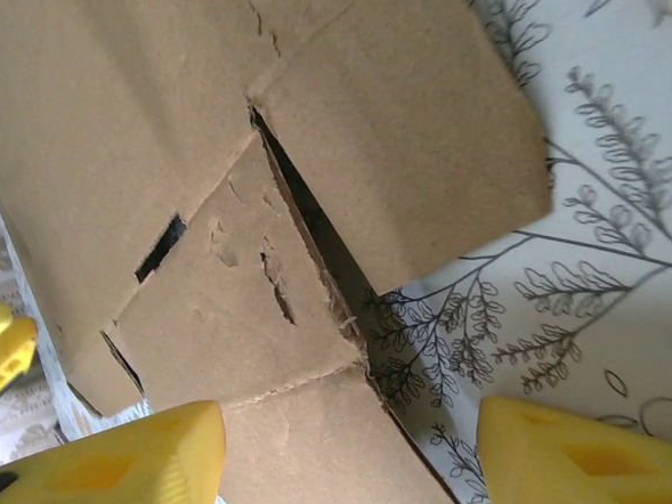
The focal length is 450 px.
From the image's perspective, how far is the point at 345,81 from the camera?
9.0 centimetres

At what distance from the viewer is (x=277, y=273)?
10.7cm

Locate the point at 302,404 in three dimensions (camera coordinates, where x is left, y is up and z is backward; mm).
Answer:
(9, -41, -121)

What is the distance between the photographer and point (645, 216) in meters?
0.065

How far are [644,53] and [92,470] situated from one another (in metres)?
0.104

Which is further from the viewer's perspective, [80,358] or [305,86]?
[80,358]

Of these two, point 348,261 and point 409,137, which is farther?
point 348,261

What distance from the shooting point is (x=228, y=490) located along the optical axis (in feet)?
0.634

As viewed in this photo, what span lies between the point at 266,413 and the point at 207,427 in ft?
0.179

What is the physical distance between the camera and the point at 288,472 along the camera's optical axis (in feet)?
0.475

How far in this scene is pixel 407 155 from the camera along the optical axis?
86 millimetres

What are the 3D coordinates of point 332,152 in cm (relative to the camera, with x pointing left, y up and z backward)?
(0.1, 2.2, -9.6)

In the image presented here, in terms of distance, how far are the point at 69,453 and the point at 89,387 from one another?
11.88 inches

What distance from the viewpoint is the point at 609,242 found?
7.0 centimetres

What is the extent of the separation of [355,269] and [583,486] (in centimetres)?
6.7

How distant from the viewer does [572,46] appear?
2.63 inches

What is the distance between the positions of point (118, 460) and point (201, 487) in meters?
0.017

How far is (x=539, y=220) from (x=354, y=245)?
0.039 m

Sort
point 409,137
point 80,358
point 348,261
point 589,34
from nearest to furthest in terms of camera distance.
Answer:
point 589,34 → point 409,137 → point 348,261 → point 80,358

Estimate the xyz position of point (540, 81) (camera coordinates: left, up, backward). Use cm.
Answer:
(-3.3, 2.8, -7.1)

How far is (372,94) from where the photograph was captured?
87mm

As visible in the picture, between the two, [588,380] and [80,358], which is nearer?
[588,380]

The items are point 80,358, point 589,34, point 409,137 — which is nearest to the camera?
point 589,34
